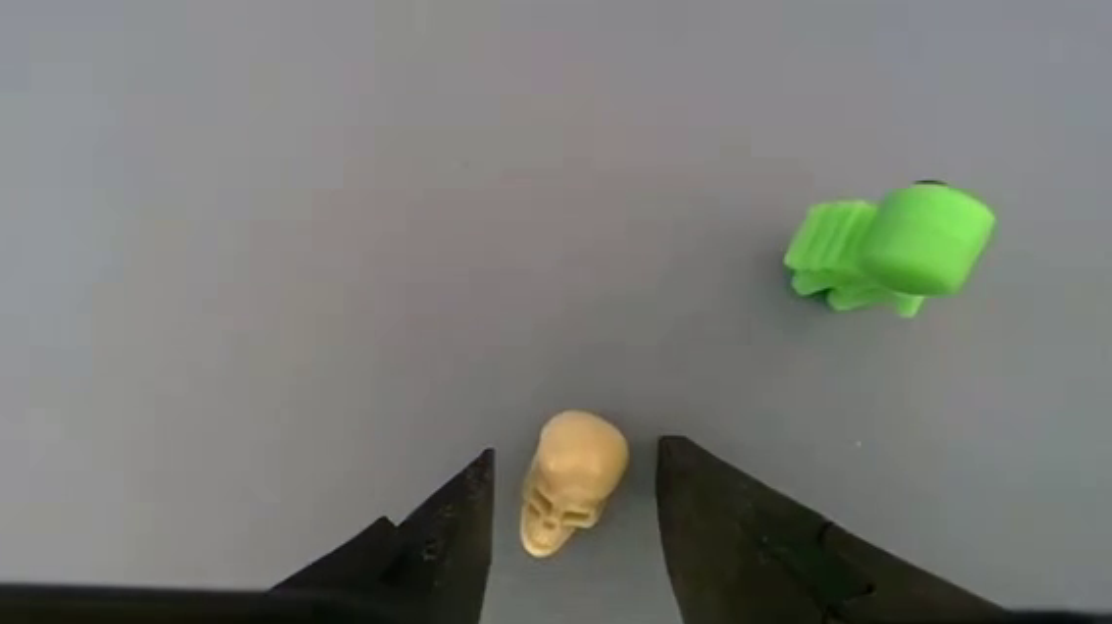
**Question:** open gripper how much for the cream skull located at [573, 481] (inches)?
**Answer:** 0.5 in.

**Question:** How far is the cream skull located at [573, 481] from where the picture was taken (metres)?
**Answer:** 0.098 m.

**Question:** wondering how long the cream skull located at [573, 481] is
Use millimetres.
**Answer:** 25 mm.

